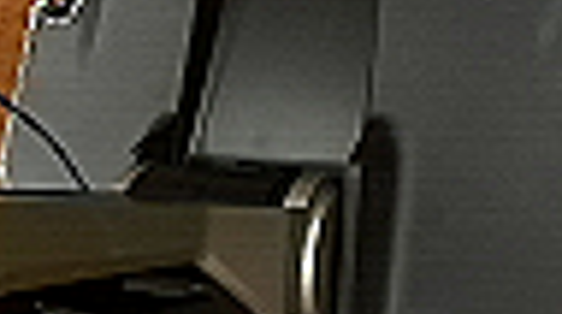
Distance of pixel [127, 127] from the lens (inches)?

Somewhere near 21.4 in.

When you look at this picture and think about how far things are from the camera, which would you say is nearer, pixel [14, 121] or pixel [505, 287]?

I'd say pixel [505, 287].

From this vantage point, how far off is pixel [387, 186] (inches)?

Depth: 16.4 in.

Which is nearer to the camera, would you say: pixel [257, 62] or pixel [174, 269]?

Should be pixel [174, 269].

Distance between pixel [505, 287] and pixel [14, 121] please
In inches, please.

I'd say 20.5 in.

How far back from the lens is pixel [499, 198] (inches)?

That's 15.3 in.

